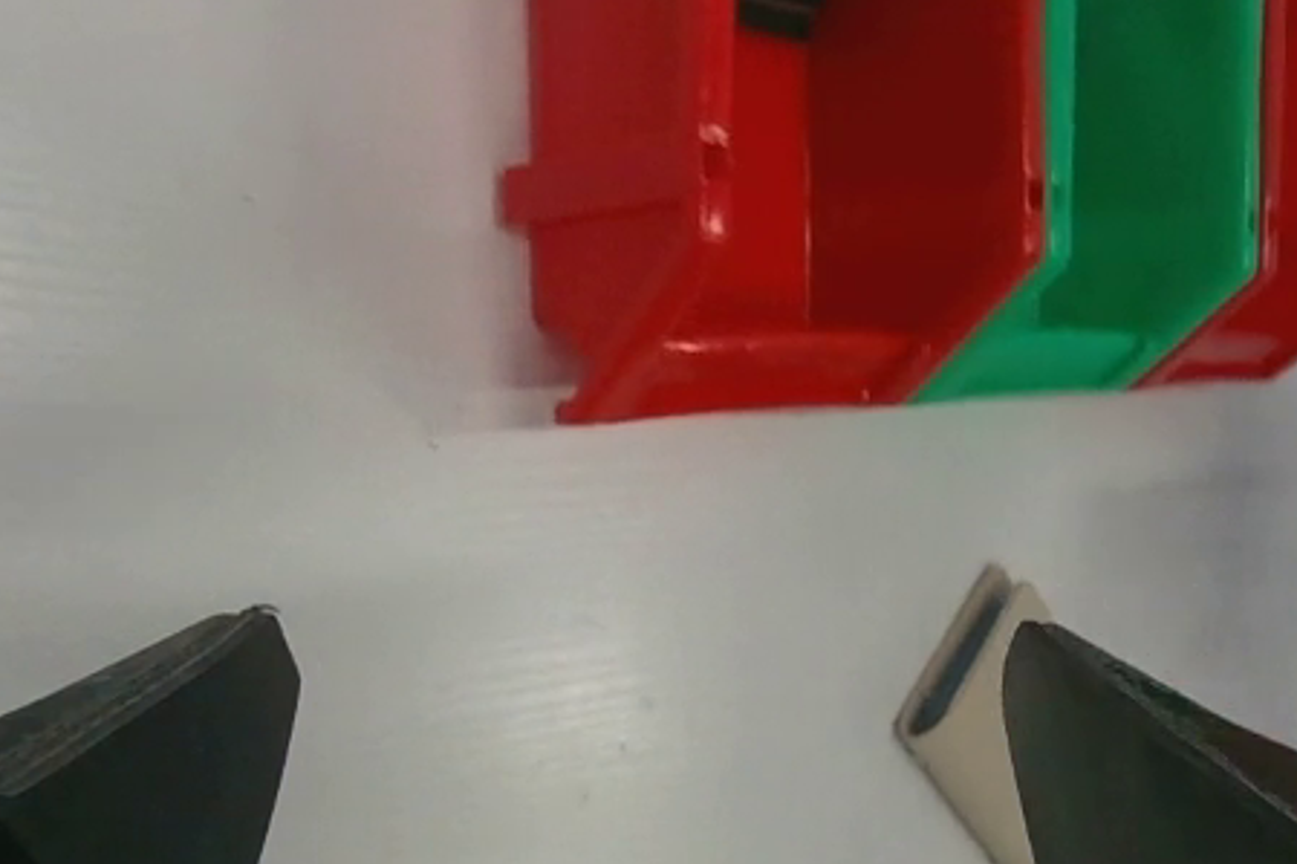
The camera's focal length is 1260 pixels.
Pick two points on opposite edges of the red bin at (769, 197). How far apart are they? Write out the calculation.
True size ≈ 12.9 cm
Edge pixels: (532, 111), (1035, 111)
Size in pixels = 1035 - 532 = 503 px
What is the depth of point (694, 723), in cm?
36.6
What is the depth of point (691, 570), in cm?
36.2
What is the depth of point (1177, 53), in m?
0.407
